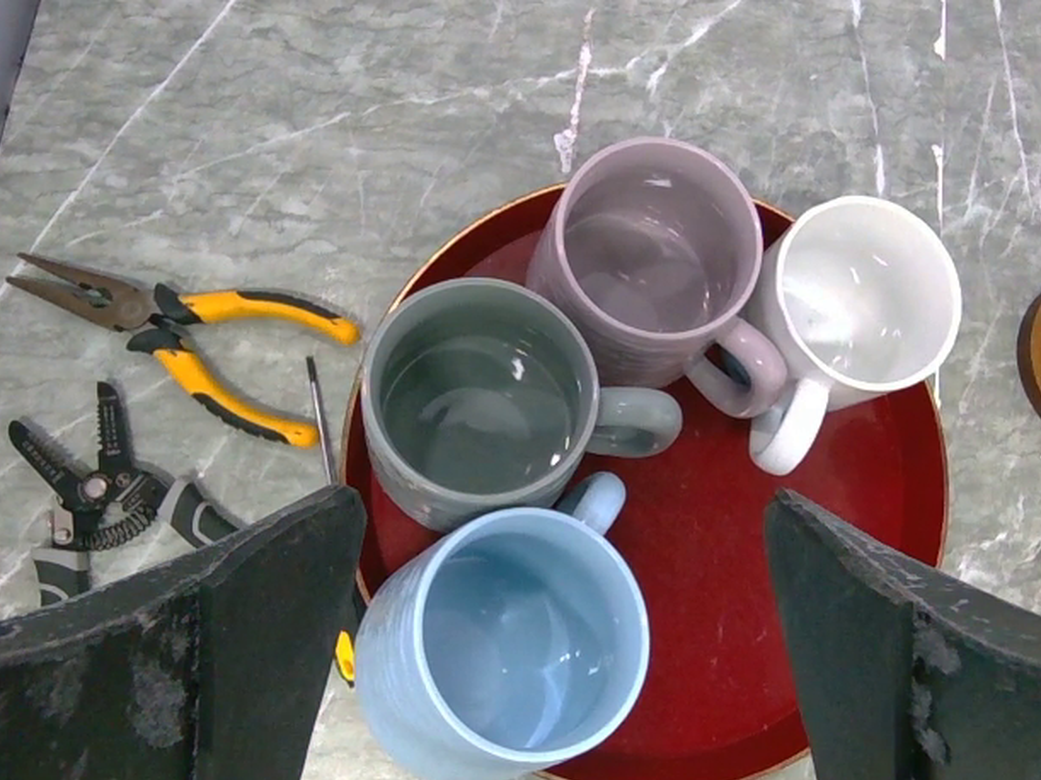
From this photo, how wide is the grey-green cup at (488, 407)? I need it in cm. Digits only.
9.2
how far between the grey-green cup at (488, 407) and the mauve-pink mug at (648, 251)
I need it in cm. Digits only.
11.8
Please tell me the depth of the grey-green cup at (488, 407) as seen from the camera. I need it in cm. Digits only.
36.6
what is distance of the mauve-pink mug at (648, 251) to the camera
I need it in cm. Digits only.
38.7
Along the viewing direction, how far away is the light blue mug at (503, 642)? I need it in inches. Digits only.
13.4
